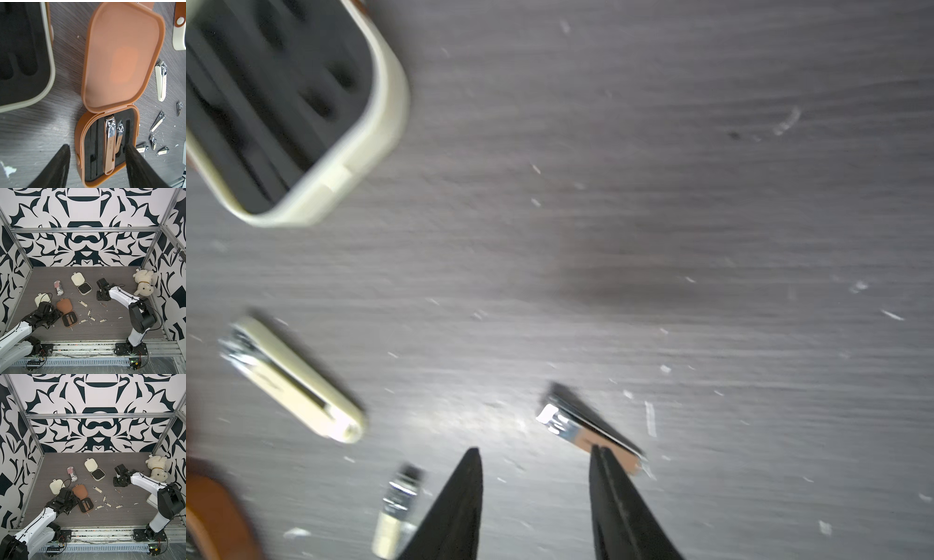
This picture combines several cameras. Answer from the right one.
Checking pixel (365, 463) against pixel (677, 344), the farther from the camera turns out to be pixel (365, 463).
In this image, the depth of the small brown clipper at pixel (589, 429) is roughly 16.1 centimeters.
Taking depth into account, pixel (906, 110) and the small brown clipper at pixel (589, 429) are 18.4 centimeters apart.
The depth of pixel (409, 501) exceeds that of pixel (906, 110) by 4.8 centimeters.
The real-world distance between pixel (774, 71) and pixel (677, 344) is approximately 11.5 centimeters.
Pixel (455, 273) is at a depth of 15.9 centimeters.
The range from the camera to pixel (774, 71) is 13.3 centimeters.
